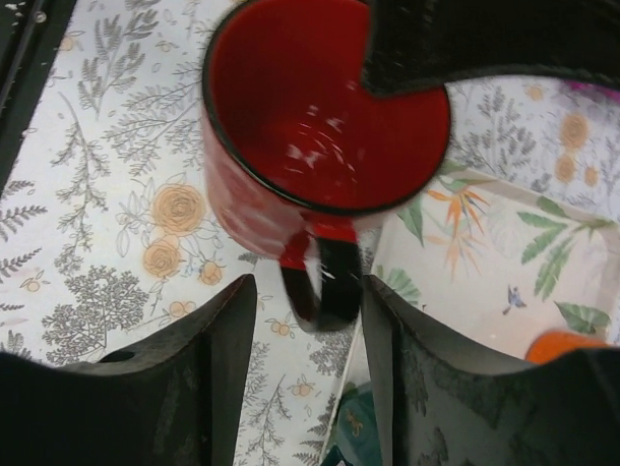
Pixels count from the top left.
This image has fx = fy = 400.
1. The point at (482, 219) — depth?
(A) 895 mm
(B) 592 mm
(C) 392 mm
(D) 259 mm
C
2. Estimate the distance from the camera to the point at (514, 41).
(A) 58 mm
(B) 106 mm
B
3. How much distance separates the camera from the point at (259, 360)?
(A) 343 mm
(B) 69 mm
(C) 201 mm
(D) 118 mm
A
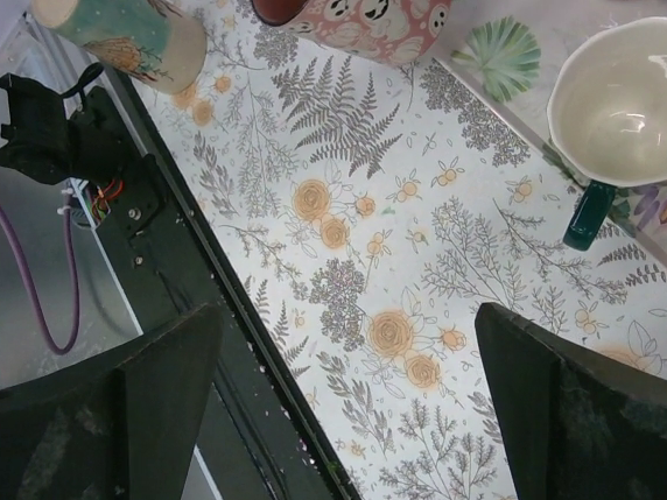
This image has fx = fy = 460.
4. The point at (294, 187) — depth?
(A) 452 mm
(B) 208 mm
A
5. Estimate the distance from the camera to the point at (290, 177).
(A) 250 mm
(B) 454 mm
B
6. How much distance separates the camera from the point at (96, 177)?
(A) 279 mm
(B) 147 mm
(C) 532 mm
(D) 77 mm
C
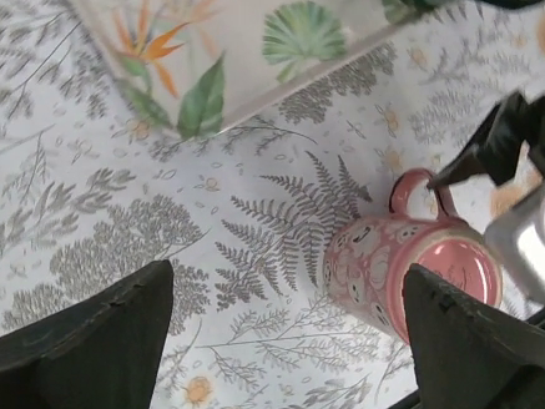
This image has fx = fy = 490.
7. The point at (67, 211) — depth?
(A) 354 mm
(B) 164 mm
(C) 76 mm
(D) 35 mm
A
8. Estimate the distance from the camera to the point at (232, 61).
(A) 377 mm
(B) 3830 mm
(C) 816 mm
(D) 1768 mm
A
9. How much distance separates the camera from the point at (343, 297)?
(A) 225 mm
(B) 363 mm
B
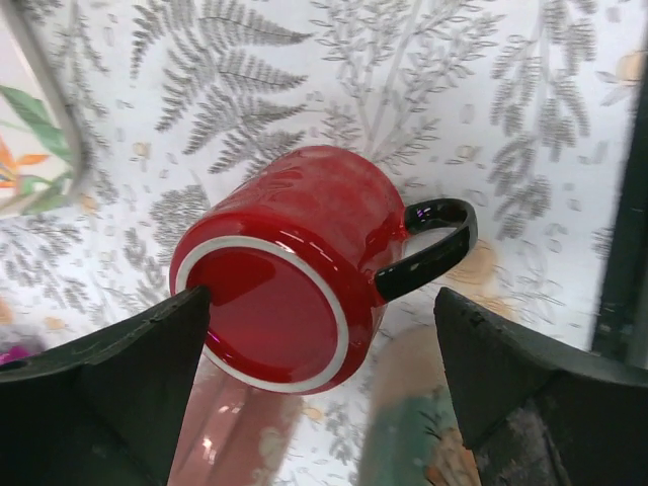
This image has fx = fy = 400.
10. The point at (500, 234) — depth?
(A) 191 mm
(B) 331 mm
A
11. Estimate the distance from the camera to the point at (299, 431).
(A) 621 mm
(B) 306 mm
B
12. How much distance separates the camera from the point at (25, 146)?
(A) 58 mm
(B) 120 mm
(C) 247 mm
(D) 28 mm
C
